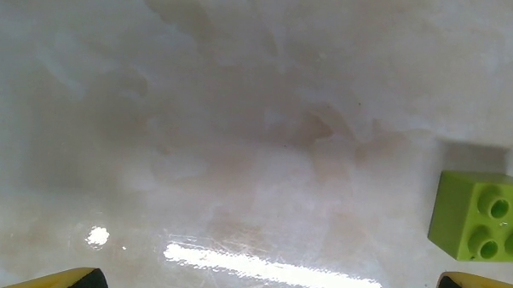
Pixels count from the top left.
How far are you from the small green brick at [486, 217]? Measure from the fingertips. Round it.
3 in
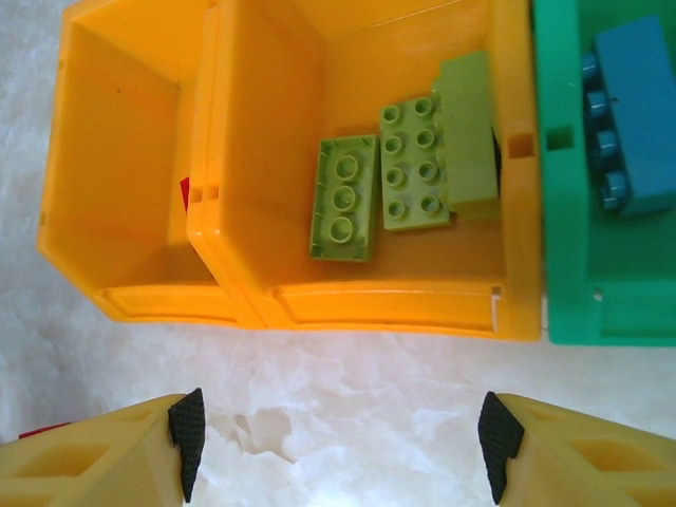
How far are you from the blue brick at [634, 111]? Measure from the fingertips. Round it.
6 in
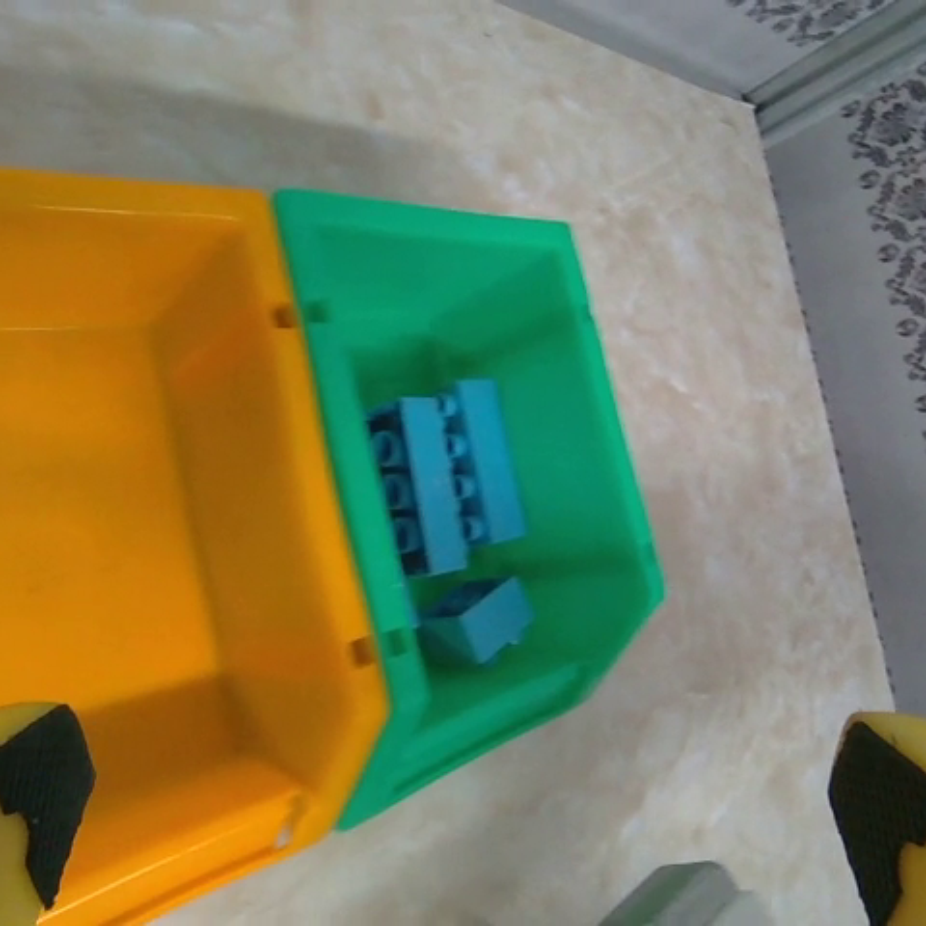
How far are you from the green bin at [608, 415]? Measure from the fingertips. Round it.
8 in
